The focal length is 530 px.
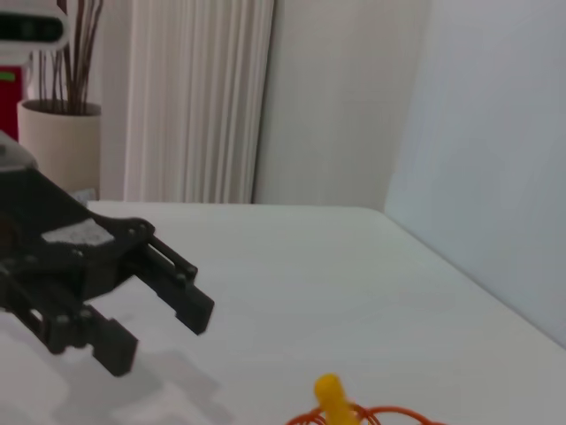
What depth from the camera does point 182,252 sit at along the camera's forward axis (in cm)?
52.7

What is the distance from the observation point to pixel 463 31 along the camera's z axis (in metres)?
0.585

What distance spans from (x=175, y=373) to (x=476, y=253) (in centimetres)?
34.4

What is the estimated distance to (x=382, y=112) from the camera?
40.24 inches

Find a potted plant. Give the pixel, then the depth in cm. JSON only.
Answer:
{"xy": [57, 123], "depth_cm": 198.1}

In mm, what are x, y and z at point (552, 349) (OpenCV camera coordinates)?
(220, 113, 452)

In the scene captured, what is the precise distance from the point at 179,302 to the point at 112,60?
145.9cm

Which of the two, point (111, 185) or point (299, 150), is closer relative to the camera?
point (299, 150)

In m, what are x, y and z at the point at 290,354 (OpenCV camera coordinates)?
(0.001, 0.103, 0.392)

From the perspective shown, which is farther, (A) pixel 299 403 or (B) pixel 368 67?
(B) pixel 368 67

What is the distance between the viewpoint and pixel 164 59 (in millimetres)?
1545

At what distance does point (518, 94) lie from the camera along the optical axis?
0.508 m

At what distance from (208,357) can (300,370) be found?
0.065 metres

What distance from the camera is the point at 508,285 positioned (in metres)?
0.518

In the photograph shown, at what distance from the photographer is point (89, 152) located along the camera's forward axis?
6.678 ft

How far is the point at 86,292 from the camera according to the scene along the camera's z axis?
0.843ft

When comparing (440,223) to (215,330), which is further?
(440,223)

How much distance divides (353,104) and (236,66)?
606 millimetres
